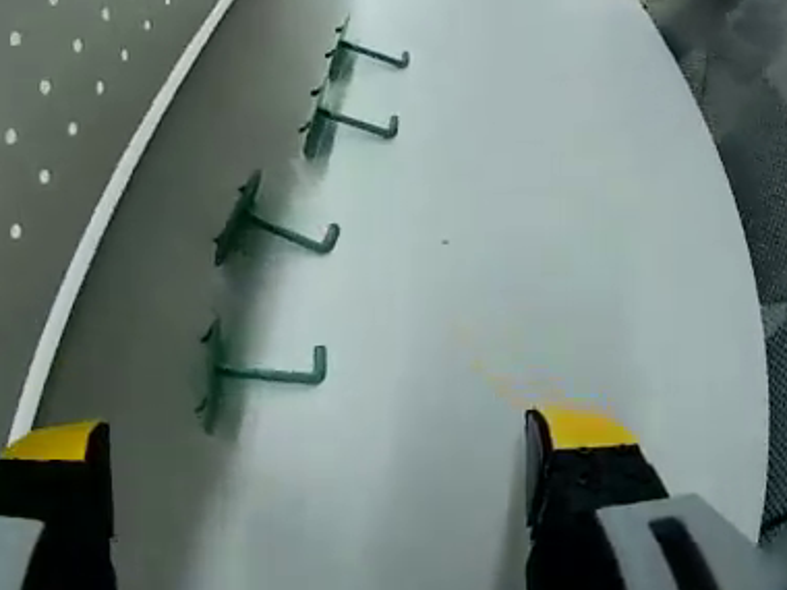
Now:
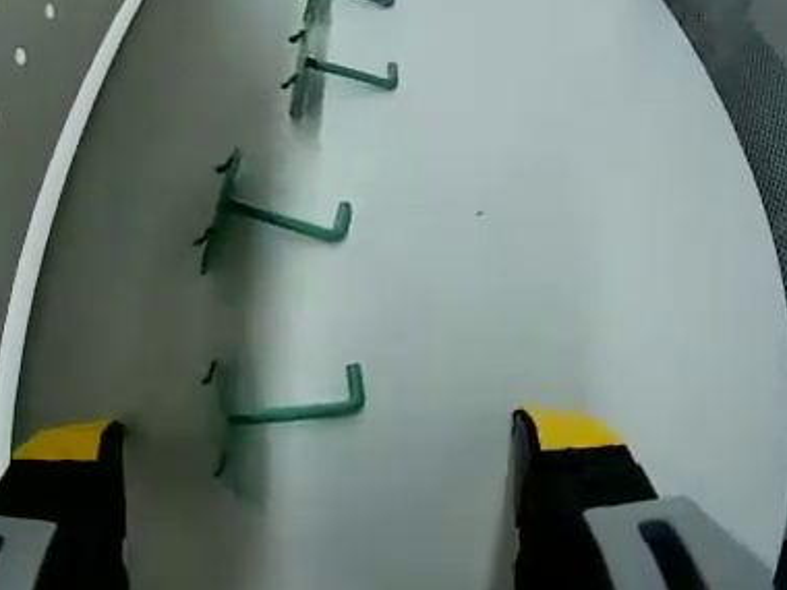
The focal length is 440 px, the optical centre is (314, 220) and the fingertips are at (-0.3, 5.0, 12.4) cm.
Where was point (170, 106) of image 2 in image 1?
[210, 139]
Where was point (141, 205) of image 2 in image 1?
[177, 210]
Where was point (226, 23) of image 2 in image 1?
[264, 76]
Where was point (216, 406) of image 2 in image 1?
[209, 360]
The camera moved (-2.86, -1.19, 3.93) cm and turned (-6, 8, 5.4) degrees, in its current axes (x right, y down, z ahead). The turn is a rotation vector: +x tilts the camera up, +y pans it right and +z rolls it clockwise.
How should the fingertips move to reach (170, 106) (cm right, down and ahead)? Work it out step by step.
In image 1: (210, 139)
Lens distortion: too large to triangulate
Depth by eye ≈ 16.9 cm
Right of the camera ≈ -5.9 cm
Down from the camera ≈ -4.7 cm
Offset = (right, down, depth) - fingertips = (-5.9, -4.7, 16.9) - (-0.3, 5.0, 12.4) = (-5.6, -9.7, 4.5) cm
Would closing now pinch that exact spot? no
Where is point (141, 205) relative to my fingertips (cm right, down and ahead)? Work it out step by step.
In image 1: (177, 210)
Lens distortion: too large to triangulate
Depth by eye ≈ 15.0 cm
Right of the camera ≈ -6.2 cm
Down from the camera ≈ -0.5 cm
Offset = (right, down, depth) - fingertips = (-6.2, -0.5, 15.0) - (-0.3, 5.0, 12.4) = (-5.9, -5.5, 2.6) cm
Would closing now pinch that exact spot? no
